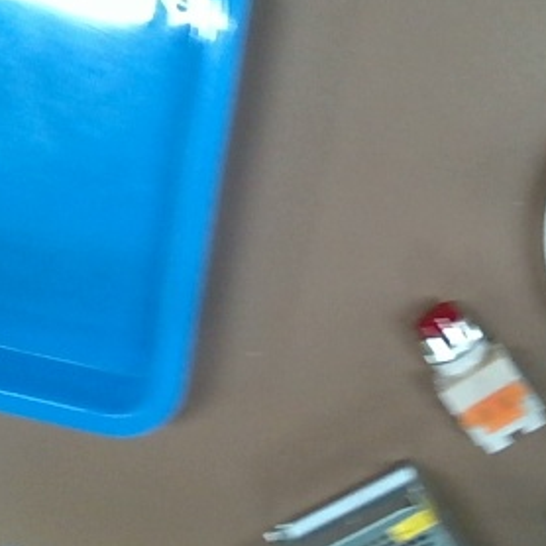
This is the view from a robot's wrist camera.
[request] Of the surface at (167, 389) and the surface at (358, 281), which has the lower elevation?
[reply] surface at (358, 281)
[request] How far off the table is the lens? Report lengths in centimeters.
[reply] 39.1
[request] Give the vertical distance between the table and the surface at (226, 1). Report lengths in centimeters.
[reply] 3.2
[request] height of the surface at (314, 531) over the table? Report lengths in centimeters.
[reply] 1.8
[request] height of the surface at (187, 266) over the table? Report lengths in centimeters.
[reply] 2.9
